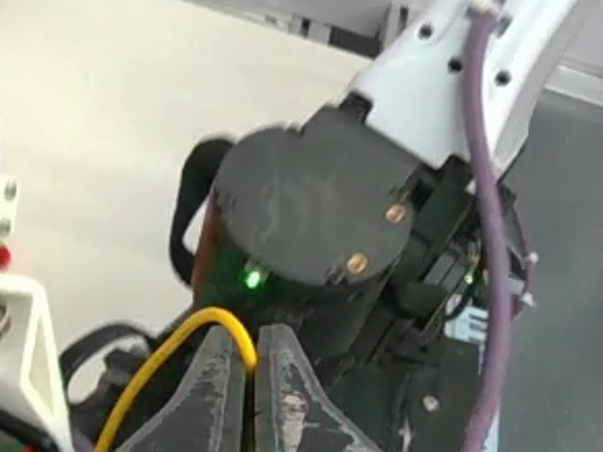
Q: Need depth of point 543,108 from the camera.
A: 86.9 centimeters
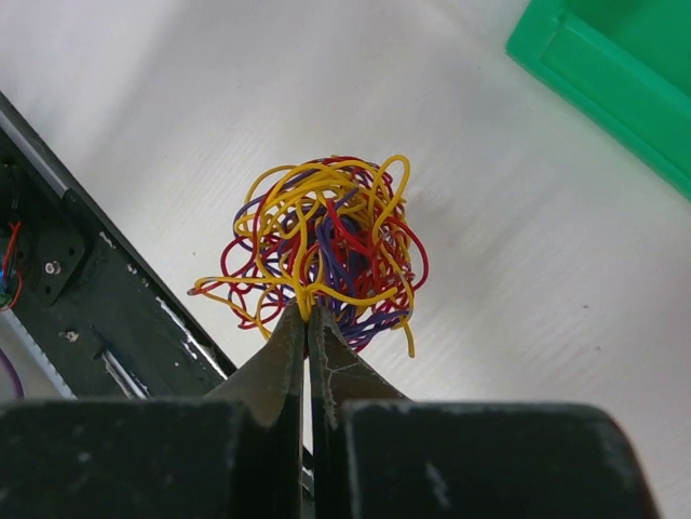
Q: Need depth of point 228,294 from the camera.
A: 28.4 centimeters
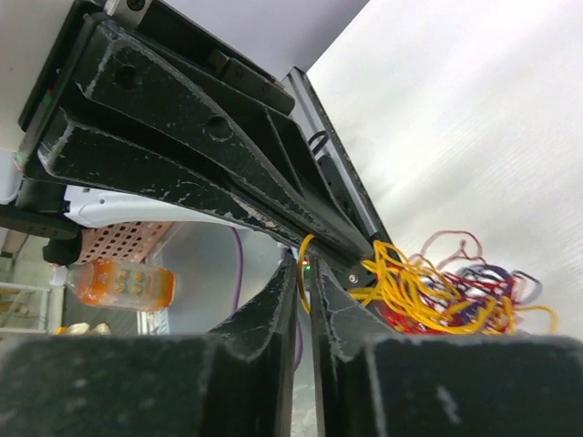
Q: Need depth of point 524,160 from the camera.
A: 35.5 centimeters
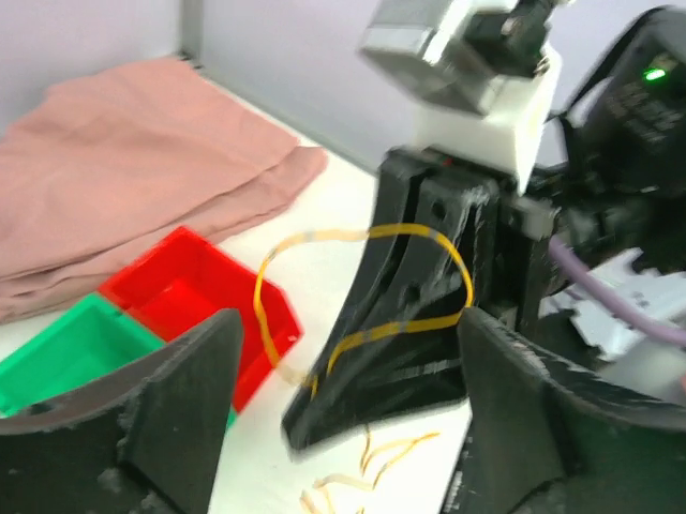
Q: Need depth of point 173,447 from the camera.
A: 9.3 centimeters
